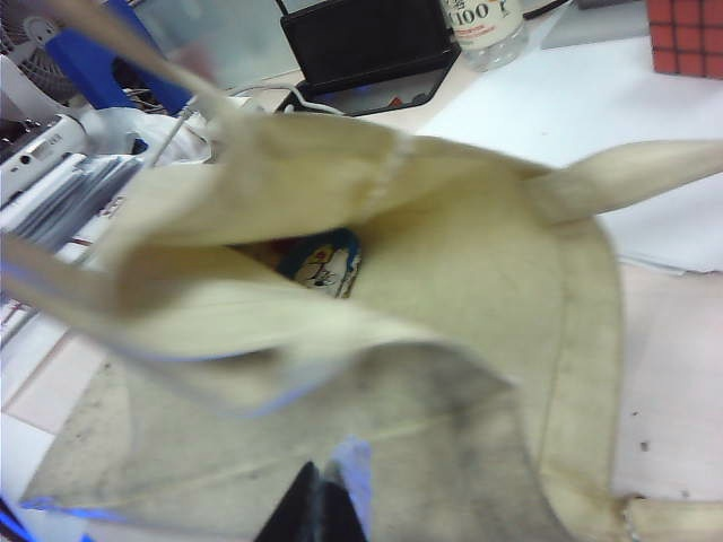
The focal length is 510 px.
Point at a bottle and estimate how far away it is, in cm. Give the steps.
Position in the image: (488, 27)
Edges: (457, 37), (523, 22)
Apparent span = √((523 - 457)² + (37 - 22)²) = 68 px
Actual span ≈ 6.2 cm
Distance = focal length × actual span / apparent span = 510 × 6.2 / 68 = 46.5 cm
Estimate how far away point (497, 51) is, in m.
0.49
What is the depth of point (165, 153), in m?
0.68
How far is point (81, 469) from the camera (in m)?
0.38
